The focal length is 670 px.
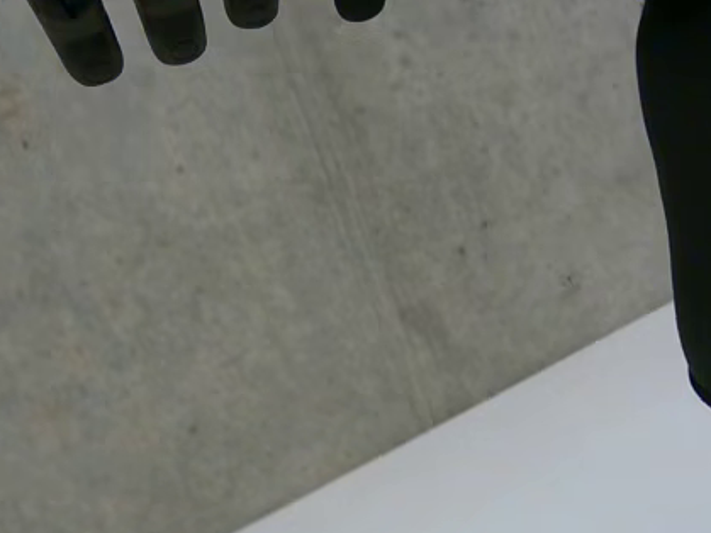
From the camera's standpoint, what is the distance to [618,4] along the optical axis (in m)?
0.764

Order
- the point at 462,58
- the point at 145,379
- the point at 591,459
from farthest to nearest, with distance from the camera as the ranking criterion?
the point at 462,58, the point at 145,379, the point at 591,459

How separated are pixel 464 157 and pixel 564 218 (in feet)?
0.451

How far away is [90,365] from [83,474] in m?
0.090

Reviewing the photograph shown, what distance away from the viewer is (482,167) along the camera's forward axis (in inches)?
27.38

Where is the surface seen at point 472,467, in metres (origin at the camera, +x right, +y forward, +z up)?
(0.095, 0.536, -0.163)

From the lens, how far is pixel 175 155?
59.4cm

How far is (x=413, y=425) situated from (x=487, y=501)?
0.185 m

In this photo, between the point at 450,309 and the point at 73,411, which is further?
the point at 450,309

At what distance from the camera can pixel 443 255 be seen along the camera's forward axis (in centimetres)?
67.6

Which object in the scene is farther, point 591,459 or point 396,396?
point 396,396

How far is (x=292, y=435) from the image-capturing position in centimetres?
61.7

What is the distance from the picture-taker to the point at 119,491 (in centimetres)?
56.7

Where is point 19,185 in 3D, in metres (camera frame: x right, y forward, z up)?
(-0.274, 0.553, 0.066)

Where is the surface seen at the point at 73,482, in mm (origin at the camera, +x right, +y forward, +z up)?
(-232, 556, -179)

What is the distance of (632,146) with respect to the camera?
2.501 feet

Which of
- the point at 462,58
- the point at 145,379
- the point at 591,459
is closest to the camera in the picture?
the point at 591,459

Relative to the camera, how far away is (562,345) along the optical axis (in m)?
0.717

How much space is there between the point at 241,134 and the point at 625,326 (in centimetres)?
47.0

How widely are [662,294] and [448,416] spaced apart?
309 millimetres

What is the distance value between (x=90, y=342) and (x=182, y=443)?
117mm

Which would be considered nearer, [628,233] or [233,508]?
[233,508]

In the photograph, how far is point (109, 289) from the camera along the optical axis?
571 mm
